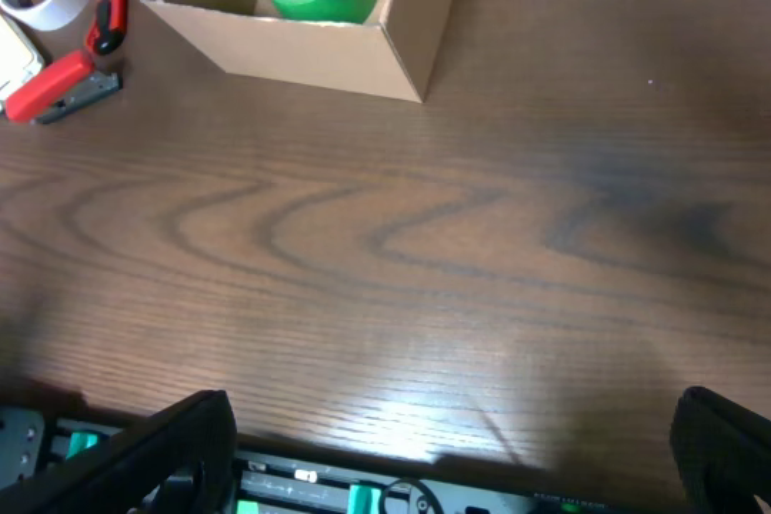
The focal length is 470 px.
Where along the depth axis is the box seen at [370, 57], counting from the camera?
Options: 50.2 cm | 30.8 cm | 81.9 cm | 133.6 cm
30.8 cm
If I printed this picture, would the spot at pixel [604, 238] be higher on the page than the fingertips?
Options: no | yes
yes
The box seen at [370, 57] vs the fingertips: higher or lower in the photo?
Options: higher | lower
higher
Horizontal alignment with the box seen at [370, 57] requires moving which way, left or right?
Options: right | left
left
